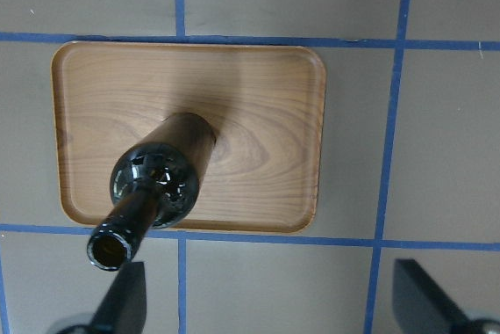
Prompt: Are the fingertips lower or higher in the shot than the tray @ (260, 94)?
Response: lower

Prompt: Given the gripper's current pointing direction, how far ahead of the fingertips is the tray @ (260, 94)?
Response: approx. 309 mm

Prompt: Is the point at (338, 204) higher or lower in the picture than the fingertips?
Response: higher

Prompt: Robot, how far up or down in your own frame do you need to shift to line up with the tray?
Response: up: 59 mm

